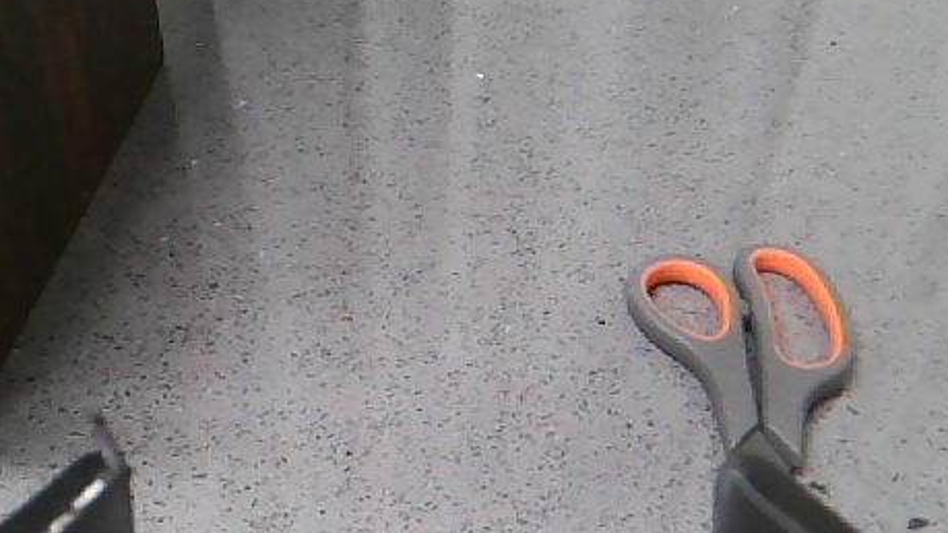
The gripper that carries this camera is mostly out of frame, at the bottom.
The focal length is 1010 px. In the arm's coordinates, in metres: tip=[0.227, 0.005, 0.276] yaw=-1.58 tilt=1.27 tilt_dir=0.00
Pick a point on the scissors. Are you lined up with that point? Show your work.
Scissors: pixel (765, 393)
Where the gripper would land if lowered vertically: below the picture
Offset right in the picture ~ 0.105 m
Offset up in the picture ~ 0.160 m
Picture right, in the arm's axes = (cos(yaw), sin(yaw)) = (cos(-1.58), sin(-1.58)) = (-0.009, -1.000)
Picture up, in the arm's axes = (-sin(yaw), cos(yaw)) = (1.000, -0.009)
Move = offset right * picture right + offset up * picture up = 0.105 * (-0.009, -1.000) + 0.160 * (1.000, -0.009) = (0.159, -0.106) m
New position = tip + move = (0.227, 0.005) + (0.159, -0.106) = (0.386, -0.101) m
Length of the move = sqrt(0.159**2 + (-0.106)**2) = 0.191 m
Lined up (within 0.02 m)? 0.191 >= 0.02, so no
